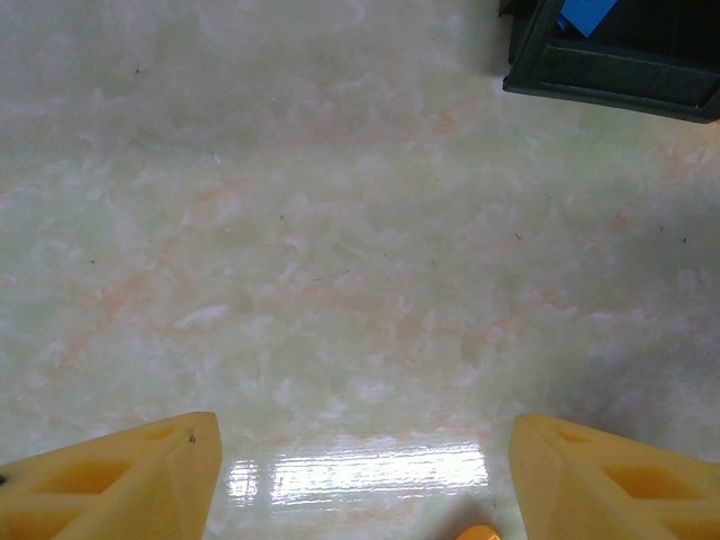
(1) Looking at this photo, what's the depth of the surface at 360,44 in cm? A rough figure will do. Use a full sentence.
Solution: Looking through the camera, the surface at 360,44 is about 25 centimetres away.
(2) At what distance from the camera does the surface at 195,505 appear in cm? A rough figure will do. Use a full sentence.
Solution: The estimated depth of the surface at 195,505 from the camera is 8 centimetres.
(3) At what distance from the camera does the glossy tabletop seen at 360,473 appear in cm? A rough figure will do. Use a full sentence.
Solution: The distance from the camera to the glossy tabletop seen at 360,473 is 25 centimetres.
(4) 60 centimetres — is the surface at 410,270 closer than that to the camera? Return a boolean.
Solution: True
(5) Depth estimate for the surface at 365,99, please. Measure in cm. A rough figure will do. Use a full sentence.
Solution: The picture puts the surface at 365,99 at a depth of 25 centimetres.
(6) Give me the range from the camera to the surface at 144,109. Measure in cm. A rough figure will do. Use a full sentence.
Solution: The surface at 144,109 lies at roughly 24 centimetres from the camera.
